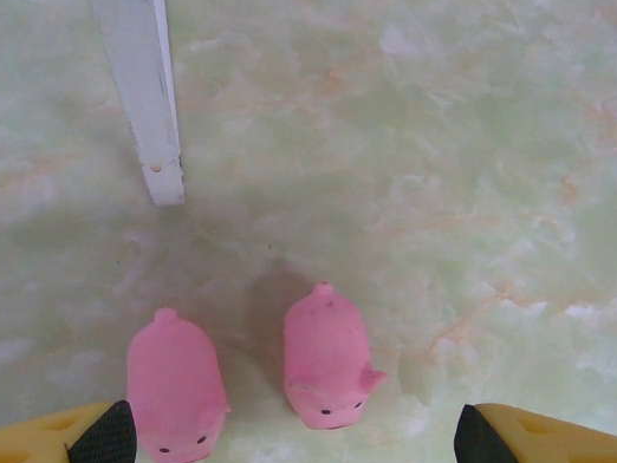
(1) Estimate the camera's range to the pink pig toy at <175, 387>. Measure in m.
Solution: approx. 0.141m
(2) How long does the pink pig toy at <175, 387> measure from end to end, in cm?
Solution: approx. 4.7cm
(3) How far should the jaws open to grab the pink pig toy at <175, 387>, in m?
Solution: approx. 0.029m
